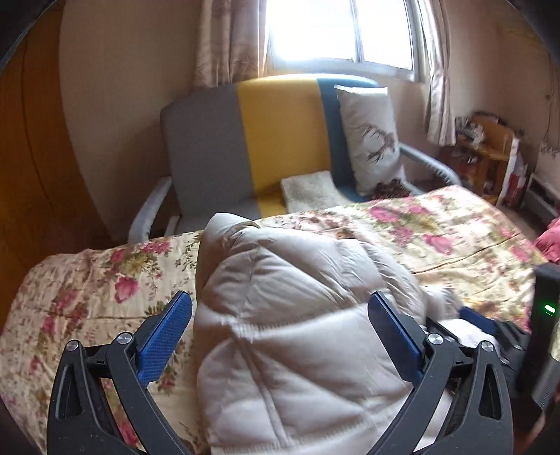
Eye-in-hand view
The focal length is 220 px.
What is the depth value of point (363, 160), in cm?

91.7 centimeters

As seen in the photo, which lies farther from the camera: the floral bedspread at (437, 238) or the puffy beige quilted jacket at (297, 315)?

the floral bedspread

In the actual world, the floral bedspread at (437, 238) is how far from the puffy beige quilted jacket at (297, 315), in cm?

37.0 centimeters

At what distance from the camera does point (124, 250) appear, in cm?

42.0 centimeters

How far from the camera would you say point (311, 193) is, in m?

0.922 meters

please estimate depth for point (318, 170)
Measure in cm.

99.3 centimeters

